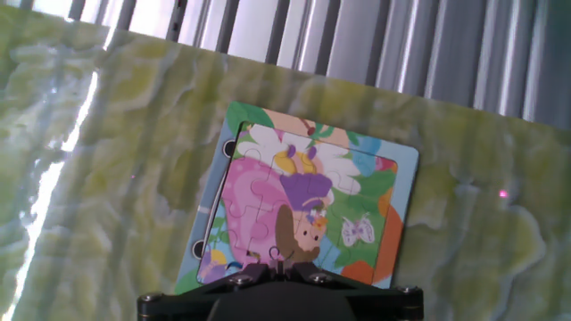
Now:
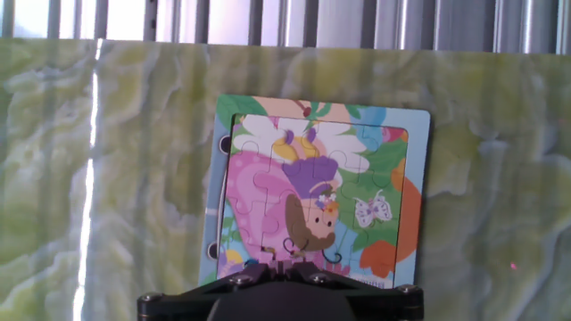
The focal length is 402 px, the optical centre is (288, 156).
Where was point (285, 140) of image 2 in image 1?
[286, 153]
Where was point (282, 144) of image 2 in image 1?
[283, 156]
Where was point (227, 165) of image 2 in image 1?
[228, 168]
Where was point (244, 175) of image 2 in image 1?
[242, 179]
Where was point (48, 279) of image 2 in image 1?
[12, 255]
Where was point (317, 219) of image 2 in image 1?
[305, 232]
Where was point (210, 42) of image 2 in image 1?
[229, 54]
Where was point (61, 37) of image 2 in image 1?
[82, 19]
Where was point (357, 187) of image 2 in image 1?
[347, 208]
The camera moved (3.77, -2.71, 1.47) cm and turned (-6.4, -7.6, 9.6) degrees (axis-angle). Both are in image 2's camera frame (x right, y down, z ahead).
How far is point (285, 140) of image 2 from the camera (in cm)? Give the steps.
In image 1: (286, 153)
Lens distortion: small
Corrected for the turn = (286, 153) rotated by (6.4, 7.6, -9.6) degrees = (335, 104)
Shift in x = 335 − 285 = 50 px
Pixels from centre = 335 − 288 = 47 px
Depth = (focal length × move right − pixels from centre × move ahead) ÷ shift = (402 × 3.77 − 47 × 1.47) ÷ 50 = (1515.54 − 69.09) ÷ 50 = 1446.45 ÷ 50 = 28.9 cm
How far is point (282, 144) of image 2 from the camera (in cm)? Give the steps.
In image 1: (283, 156)
Lens distortion: small
Corrected for the turn = (283, 156) rotated by (6.4, 7.6, -9.6) degrees = (333, 107)
Shift in x = 333 − 282 = 51 px
Pixels from centre = 333 − 288 = 45 px
Depth = (focal length × move right − pixels from centre × move ahead) ÷ shift = (402 × 3.77 − 45 × 1.47) ÷ 51 = (1515.54 − 66.15) ÷ 51 = 1449.39 ÷ 51 = 28.4 cm
